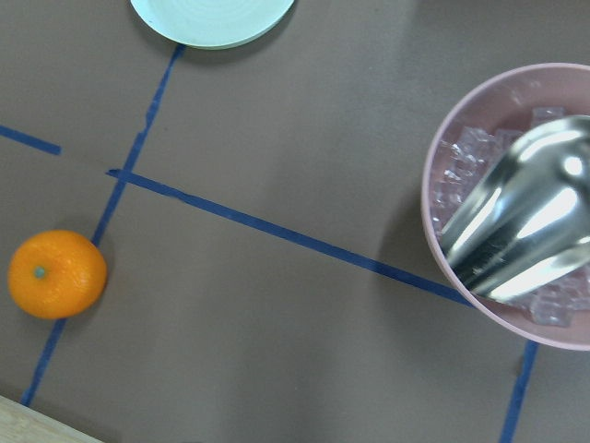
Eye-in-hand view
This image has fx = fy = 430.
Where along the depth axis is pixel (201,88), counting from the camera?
Pixel (201,88) appears at a camera distance of 16.9 in.
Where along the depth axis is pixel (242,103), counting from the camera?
Pixel (242,103) appears at a camera distance of 16.7 in.
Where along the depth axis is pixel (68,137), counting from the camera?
Pixel (68,137) appears at a camera distance of 16.9 in.
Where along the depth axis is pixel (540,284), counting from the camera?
Pixel (540,284) appears at a camera distance of 12.7 in.
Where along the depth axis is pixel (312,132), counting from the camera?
Pixel (312,132) appears at a camera distance of 16.3 in.
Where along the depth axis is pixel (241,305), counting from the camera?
Pixel (241,305) appears at a camera distance of 15.4 in.
